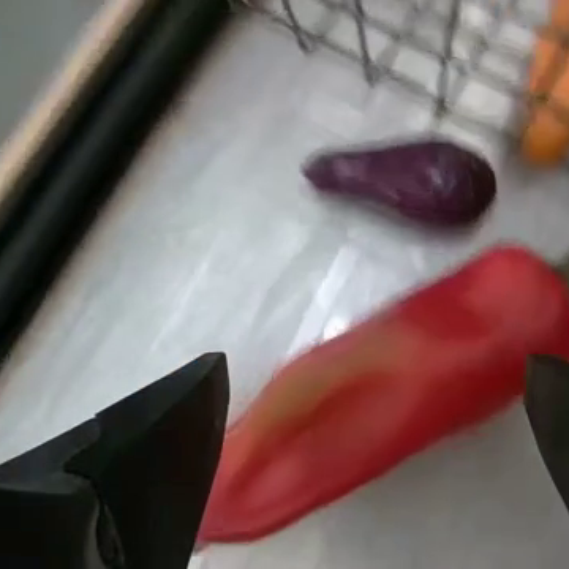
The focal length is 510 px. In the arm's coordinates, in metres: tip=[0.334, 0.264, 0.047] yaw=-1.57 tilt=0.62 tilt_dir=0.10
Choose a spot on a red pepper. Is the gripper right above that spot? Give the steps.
Red pepper: pixel (416, 373)
Going straight down, the gripper lands at: (375, 382)
Error right in the image ≈ 0.009 m
Error up in the image ≈ 0.002 m
Image right, in the arm's axes = (cos(yaw), sin(yaw)) = (cos(-1.57), sin(-1.57)) = (0.001, -1.000)
Image up, in the arm's axes = (-sin(yaw), cos(yaw)) = (1.000, 0.001)
Move = error right × image right + error up × image up = 0.009 × (0.001, -1.000) + 0.002 × (1.000, 0.001) = (0.002, -0.009) m
Goal = tip + move = (0.334, 0.264) + (0.002, -0.009) = (0.336, 0.255) m
Length of the move = √(0.002² + (-0.009)²) = 0.009 m
Lined up (within 0.02 m)? 0.009 < 0.02, so yes
